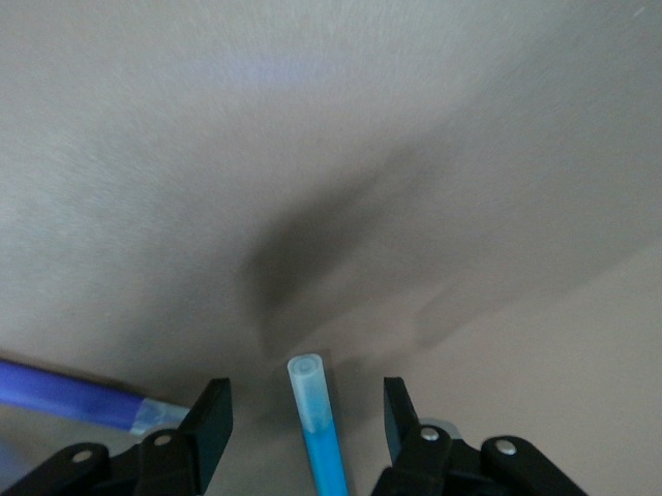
Tell me how far into the scene the marker located at x=319, y=428 sits, measured from the camera. (Unit: mm) Number only.
183
Between pixel x=429, y=476 and pixel x=271, y=411, which is further from where the shot was taken?
pixel x=271, y=411
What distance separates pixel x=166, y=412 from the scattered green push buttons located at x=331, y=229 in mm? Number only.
not in view
